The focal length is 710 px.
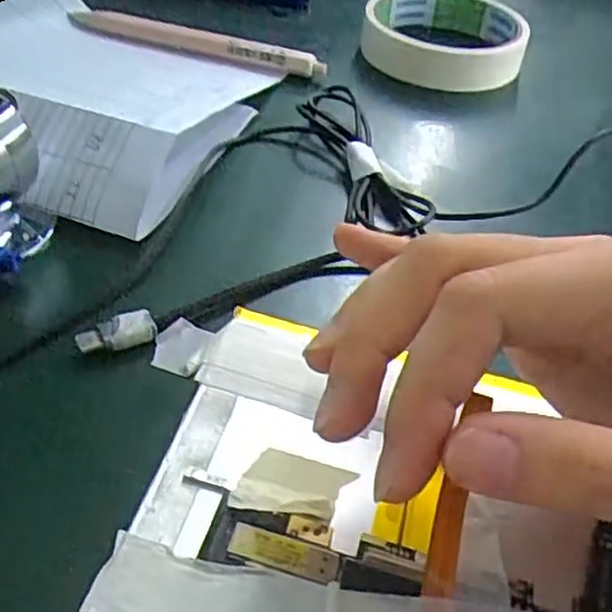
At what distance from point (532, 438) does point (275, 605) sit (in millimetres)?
71

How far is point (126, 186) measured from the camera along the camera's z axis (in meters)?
0.256

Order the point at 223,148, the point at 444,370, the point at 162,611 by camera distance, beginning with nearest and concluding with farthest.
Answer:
the point at 444,370 < the point at 162,611 < the point at 223,148

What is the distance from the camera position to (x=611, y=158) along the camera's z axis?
1.002ft

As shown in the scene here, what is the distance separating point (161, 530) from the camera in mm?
174

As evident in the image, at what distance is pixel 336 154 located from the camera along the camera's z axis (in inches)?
12.48

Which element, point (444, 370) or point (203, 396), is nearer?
point (444, 370)

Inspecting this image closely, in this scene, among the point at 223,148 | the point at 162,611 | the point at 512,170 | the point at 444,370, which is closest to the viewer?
the point at 444,370

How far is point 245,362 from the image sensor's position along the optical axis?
216 mm

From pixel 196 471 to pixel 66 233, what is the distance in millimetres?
116

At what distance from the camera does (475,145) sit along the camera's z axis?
33.5 centimetres

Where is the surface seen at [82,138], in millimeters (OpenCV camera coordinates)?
(-83, -62, 263)

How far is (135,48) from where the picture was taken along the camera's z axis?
0.377m

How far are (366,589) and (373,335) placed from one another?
62 mm

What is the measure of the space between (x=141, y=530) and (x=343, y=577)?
5.0cm

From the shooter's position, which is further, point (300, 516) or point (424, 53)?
point (424, 53)

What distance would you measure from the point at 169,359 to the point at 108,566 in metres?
0.068

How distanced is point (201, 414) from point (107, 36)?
0.260m

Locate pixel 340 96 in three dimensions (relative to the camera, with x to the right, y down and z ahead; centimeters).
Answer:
(1.6, -9.8, 33.1)

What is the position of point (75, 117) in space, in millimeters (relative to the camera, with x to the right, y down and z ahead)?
(-87, -71, 267)

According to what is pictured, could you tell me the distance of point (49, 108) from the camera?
268 millimetres

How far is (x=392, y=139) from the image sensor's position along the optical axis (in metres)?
0.322

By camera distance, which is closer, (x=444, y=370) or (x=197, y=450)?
(x=444, y=370)
